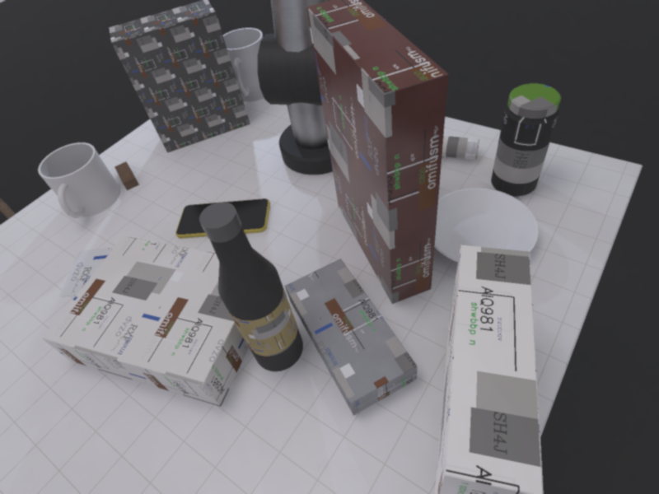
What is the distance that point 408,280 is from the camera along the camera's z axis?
1.718ft

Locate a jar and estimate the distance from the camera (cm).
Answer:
(525, 138), 56.0 cm

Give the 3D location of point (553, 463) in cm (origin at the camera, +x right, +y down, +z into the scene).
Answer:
(52.0, 50.5, 102.3)

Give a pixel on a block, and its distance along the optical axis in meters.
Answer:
(126, 175), 0.770 meters

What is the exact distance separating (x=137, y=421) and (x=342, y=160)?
384 mm

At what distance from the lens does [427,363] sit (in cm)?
49.5

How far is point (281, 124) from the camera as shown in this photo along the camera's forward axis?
2.754 feet

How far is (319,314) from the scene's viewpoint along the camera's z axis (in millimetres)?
513

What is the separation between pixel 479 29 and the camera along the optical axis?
242.2cm

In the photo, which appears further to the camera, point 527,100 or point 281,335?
point 527,100

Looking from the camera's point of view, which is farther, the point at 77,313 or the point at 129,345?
the point at 77,313

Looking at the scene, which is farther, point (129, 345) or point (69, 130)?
point (69, 130)

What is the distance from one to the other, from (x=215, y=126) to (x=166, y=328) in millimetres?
460

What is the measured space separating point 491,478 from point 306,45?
0.550m

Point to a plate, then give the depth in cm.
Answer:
(483,222), 61.2 cm

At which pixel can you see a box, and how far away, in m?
(182, 73), 0.740 m

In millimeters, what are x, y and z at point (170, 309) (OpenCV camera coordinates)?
(-185, 74, 514)

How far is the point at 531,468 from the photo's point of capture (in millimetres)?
281

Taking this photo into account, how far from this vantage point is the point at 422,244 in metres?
0.483

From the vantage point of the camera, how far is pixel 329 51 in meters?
0.429

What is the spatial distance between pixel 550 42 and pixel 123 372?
2.497 meters
